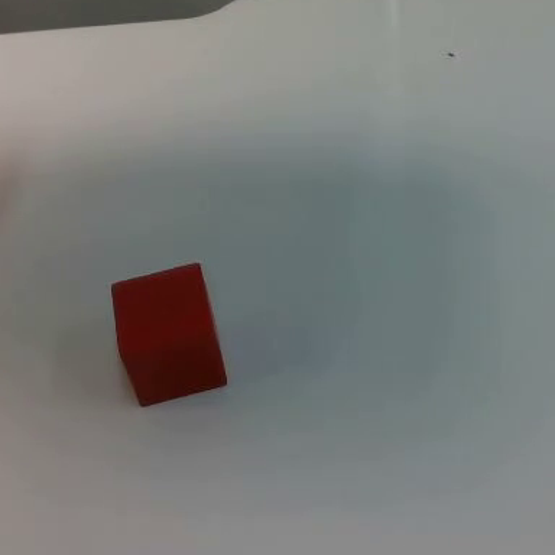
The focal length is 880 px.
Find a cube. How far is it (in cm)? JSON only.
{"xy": [168, 333], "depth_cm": 44.5}
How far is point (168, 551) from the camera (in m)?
0.42
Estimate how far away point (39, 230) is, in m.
0.57
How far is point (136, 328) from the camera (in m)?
0.45
